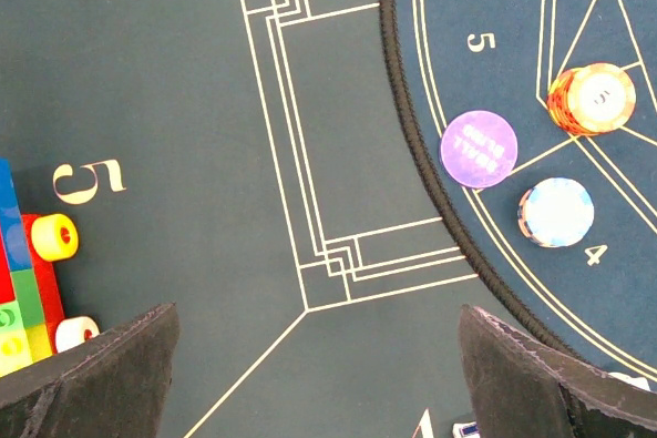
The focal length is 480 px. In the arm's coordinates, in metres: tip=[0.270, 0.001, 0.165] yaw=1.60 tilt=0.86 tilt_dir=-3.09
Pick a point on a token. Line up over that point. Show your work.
Token: pixel (478, 142)
Going straight down, the gripper lands at: (334, 278)
Error right in the image: about 0.089 m
Error up in the image: about 0.084 m
Image right, in the arm's axes = (cos(yaw), sin(yaw)) = (cos(1.60), sin(1.60)) = (-0.029, 1.000)
Image up, in the arm's axes = (-sin(yaw), cos(yaw)) = (-1.000, -0.029)
Move = error right * image right + error up * image up = 0.089 * (-0.029, 1.000) + 0.084 * (-1.000, -0.029) = (-0.087, 0.087) m
Target = tip + move = (0.270, 0.001) + (-0.087, 0.087) = (0.183, 0.088) m
Distance to move = sqrt((-0.087)^2 + 0.087^2) = 0.123 m
Lined up before the move (within 0.02 m)? 0.123 >= 0.02, so no
